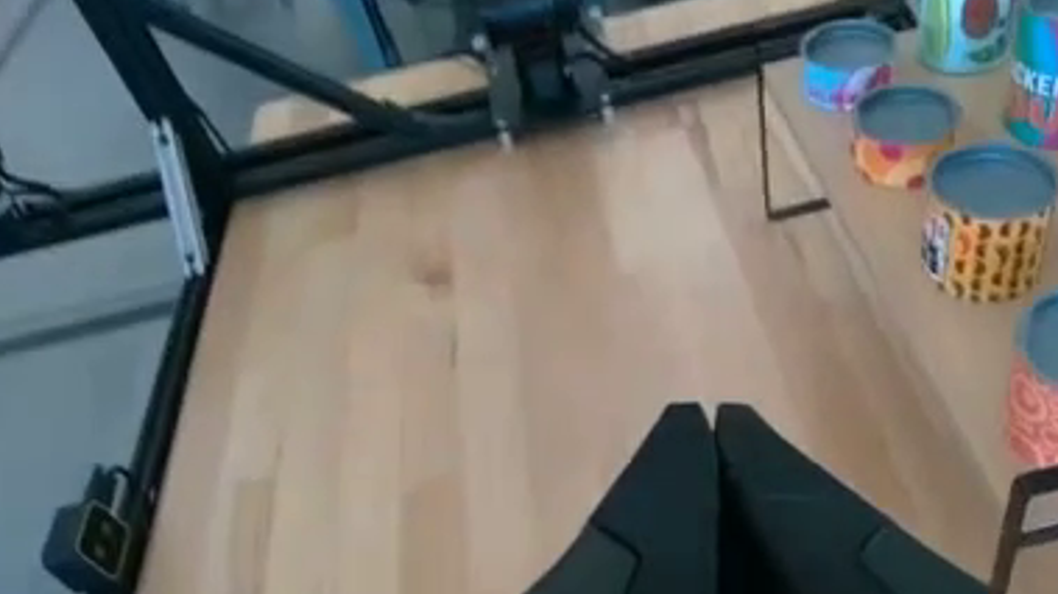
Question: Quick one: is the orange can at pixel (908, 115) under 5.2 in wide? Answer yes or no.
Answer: Yes.

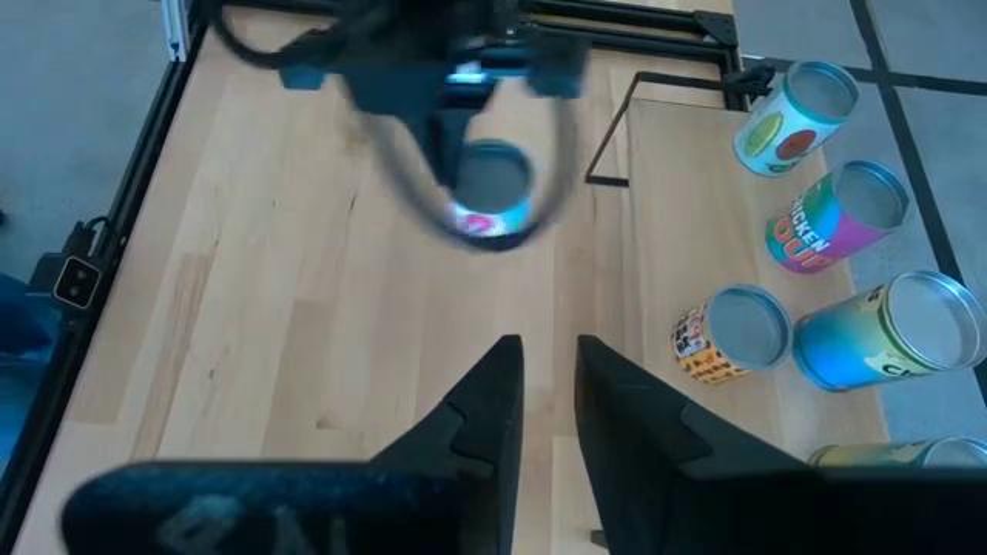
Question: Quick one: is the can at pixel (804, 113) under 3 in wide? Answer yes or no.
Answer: Yes.

